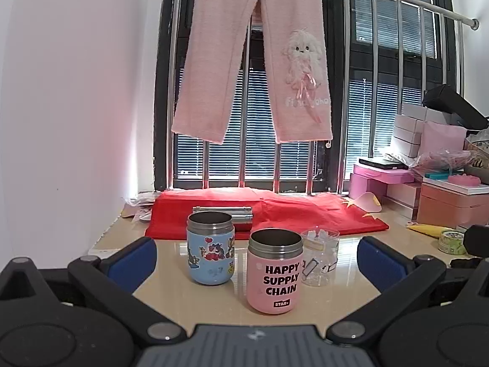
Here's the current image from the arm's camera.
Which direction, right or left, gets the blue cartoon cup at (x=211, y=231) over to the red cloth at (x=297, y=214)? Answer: right
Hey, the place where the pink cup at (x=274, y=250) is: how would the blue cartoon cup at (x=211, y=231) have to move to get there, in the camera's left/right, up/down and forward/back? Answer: 9.6 centimeters to the right, 0.7 centimeters down, 8.3 centimeters back
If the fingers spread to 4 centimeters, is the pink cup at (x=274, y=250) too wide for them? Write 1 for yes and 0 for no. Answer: 1
